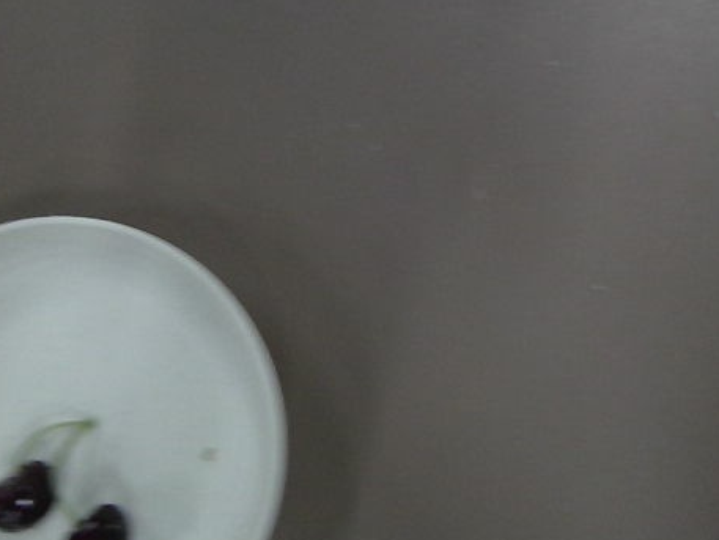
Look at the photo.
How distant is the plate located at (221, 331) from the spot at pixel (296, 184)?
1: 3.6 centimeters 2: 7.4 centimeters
2
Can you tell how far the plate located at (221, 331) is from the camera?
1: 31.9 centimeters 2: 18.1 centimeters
1
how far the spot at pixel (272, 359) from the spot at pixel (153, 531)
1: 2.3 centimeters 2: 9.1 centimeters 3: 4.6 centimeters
2
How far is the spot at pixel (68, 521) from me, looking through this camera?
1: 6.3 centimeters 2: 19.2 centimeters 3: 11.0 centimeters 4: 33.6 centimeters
4
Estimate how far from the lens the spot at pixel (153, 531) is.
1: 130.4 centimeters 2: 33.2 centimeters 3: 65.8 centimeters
2
